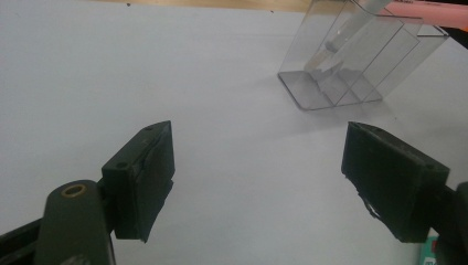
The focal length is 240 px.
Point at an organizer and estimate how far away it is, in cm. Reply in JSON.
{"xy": [360, 46], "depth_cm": 18.4}
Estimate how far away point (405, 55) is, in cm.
21.8
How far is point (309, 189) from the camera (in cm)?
18.5
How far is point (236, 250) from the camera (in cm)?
14.5
